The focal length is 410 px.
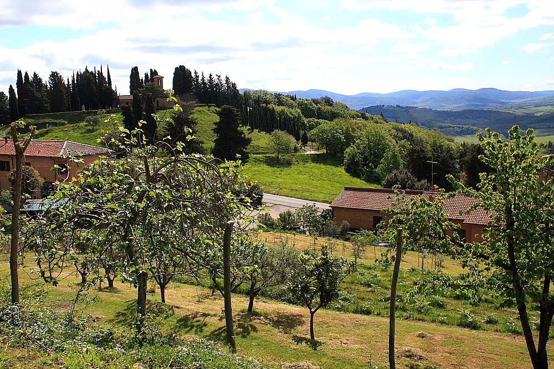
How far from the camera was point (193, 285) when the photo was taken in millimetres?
18703

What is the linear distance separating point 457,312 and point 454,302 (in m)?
1.34

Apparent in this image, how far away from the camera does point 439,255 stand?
947 inches

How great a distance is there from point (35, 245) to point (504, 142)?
410 inches

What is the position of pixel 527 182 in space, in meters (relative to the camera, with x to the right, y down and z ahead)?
(5.71, -0.05, 9.25)

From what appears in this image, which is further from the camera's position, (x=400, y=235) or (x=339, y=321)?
(x=339, y=321)

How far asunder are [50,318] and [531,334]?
414 inches

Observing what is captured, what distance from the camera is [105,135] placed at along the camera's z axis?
851 centimetres

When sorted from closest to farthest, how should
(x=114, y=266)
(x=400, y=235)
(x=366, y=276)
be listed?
(x=114, y=266), (x=400, y=235), (x=366, y=276)

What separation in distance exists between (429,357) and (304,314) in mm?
4932

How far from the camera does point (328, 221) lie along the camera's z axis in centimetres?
3612

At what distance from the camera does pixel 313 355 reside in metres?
10.7

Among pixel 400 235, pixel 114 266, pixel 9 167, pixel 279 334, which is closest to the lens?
pixel 114 266

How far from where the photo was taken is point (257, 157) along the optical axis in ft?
230

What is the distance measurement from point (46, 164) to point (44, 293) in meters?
35.7

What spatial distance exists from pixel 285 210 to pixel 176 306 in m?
31.3

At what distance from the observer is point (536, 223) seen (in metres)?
9.16

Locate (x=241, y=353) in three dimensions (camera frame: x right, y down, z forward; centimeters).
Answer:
(-85, 407, 977)

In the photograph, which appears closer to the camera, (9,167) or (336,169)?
(9,167)

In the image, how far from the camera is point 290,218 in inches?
1419

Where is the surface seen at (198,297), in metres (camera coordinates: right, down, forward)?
(-3.12, 4.49, 16.03)

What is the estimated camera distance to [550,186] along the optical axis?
30.7 feet

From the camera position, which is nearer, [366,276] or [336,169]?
[366,276]
